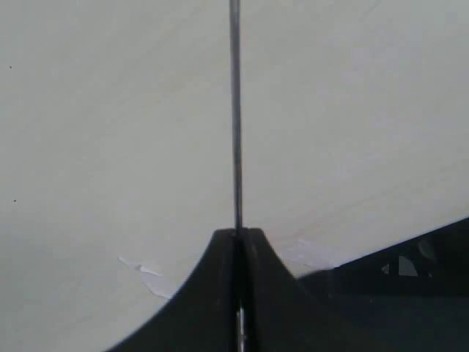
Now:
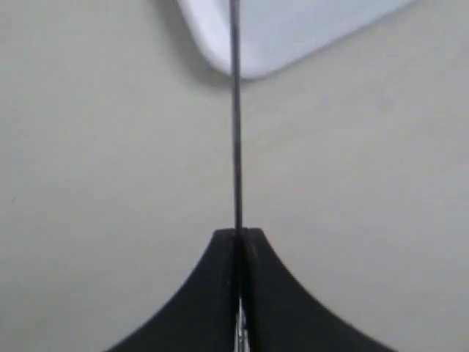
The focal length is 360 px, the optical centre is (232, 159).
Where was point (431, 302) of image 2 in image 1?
[449, 107]
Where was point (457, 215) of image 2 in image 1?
out of view
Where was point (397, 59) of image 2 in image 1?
out of view
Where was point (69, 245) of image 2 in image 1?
[74, 108]
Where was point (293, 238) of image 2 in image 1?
[296, 63]
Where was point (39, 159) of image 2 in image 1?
[20, 20]
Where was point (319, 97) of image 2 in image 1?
out of view
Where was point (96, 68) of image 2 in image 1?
out of view
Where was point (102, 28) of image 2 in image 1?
out of view
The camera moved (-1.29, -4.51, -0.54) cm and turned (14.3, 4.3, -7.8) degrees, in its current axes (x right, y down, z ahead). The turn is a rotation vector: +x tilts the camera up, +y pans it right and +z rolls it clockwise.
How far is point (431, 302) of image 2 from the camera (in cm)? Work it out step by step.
Same point in image 1: (449, 107)
Lens distortion: small
With the camera's turn undone = (449, 107) rotated by (-14.3, -4.3, 7.8) degrees = (413, 225)
Disparity in y = 225 − 302 = -77 px
Pixels from centre = 225 − 159 = 66 px
Depth = (focal length × move down − pixels from centre × move ahead) ÷ disparity = (360 × (-4.51) − 66 × (-0.54)) ÷ (-77) = (-1623.6 − (-35.64)) ÷ (-77) = -1587.96 ÷ (-77) = 20.6 cm
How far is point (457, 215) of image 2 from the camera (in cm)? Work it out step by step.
Same point in image 1: out of view, so can't triangulate
Depth ≈ 20.2 cm
